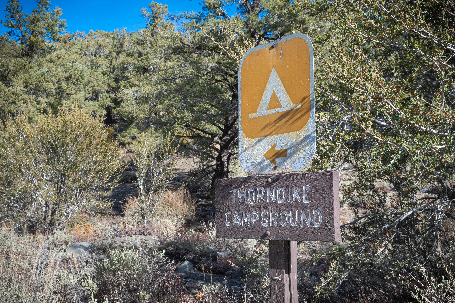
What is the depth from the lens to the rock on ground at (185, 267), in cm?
488.3
